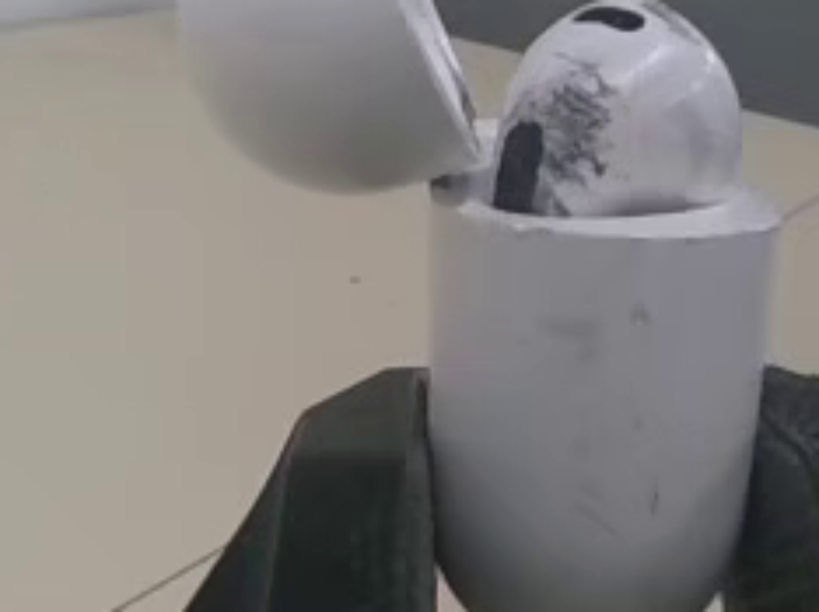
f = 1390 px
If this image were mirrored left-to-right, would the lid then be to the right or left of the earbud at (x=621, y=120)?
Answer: right
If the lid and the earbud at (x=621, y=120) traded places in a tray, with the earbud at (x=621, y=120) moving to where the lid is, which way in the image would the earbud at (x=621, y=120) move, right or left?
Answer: left
